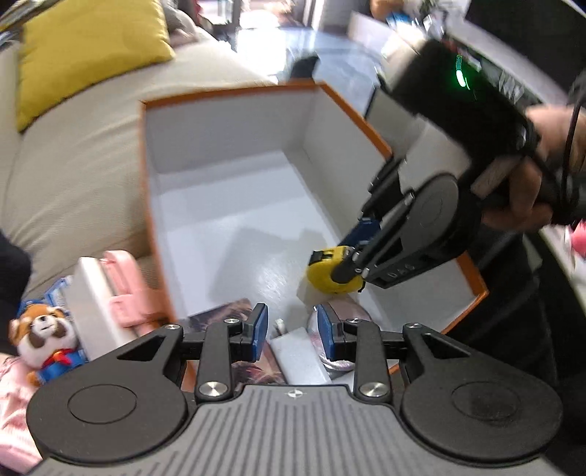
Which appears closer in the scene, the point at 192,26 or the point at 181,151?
the point at 181,151

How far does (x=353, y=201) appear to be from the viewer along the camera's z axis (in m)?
0.291

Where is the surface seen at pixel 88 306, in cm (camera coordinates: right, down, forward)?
(-16.7, 4.8, 17.1)

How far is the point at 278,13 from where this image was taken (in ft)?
7.244

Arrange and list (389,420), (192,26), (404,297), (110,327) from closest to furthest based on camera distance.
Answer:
(389,420) < (110,327) < (404,297) < (192,26)

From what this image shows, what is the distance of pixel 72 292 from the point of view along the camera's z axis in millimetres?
177

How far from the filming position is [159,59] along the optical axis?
0.470 meters

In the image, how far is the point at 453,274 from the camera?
0.186m

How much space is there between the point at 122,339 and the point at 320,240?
21.2 cm

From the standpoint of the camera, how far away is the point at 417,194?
0.134 metres

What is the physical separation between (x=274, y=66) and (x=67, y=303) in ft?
6.112

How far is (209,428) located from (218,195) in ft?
0.900

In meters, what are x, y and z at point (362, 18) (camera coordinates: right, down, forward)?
(0.620, -2.096, 1.795)

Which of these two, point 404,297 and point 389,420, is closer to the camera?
point 389,420

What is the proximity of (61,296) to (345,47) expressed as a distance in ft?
8.415

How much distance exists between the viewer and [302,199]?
1.028 ft

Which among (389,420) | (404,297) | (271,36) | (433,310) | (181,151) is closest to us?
(389,420)

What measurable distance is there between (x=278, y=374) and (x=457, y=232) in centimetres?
15.2

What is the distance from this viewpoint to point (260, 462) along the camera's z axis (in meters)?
0.039

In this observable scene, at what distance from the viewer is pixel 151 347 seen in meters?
0.082

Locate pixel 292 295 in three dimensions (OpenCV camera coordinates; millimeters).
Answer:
(-2, 44, 252)

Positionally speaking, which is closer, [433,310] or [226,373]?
[226,373]

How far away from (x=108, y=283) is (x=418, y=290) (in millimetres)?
272
